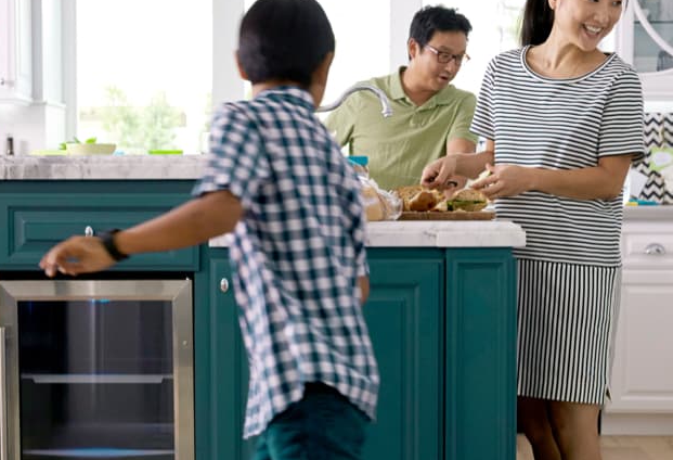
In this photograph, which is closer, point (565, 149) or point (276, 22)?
point (276, 22)

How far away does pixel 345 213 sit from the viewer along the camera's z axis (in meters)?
1.94

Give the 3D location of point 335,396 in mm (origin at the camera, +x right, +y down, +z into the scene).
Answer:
(-2, 232, 1847)

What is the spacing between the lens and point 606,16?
2.94m

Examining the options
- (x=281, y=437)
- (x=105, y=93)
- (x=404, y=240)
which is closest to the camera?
(x=281, y=437)

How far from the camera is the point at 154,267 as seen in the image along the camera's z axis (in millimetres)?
2700

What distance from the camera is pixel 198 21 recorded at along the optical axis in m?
5.99

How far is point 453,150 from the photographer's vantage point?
12.2 ft

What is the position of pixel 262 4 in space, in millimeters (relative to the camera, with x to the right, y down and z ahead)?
(-108, -326, 1940)

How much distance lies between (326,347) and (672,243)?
367 centimetres

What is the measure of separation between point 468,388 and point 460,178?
0.69m

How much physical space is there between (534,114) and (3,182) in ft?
3.93

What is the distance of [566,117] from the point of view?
301 centimetres

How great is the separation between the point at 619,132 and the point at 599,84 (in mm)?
117

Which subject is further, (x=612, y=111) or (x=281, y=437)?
(x=612, y=111)

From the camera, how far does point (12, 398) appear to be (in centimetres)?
274

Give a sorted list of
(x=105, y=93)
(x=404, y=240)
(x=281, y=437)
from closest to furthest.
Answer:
(x=281, y=437)
(x=404, y=240)
(x=105, y=93)

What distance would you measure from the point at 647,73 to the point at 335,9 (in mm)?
1405

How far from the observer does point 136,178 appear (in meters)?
2.74

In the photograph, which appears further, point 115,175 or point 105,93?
point 105,93

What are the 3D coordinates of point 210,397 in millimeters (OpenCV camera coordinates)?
(-258, 345, 2711)

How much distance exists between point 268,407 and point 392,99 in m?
2.12

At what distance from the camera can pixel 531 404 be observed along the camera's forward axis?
3.16 metres
